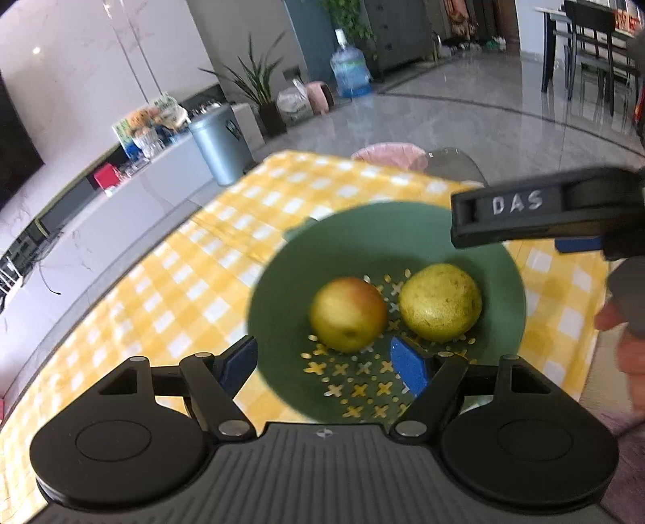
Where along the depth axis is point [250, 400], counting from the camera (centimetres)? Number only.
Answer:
23.9
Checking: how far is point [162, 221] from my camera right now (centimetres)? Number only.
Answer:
146.8
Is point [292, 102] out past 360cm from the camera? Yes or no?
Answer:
No.
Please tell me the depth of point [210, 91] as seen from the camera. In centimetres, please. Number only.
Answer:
160.0
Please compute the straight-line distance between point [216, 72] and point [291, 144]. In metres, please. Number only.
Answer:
0.737
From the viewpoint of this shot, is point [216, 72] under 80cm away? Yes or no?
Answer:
No.
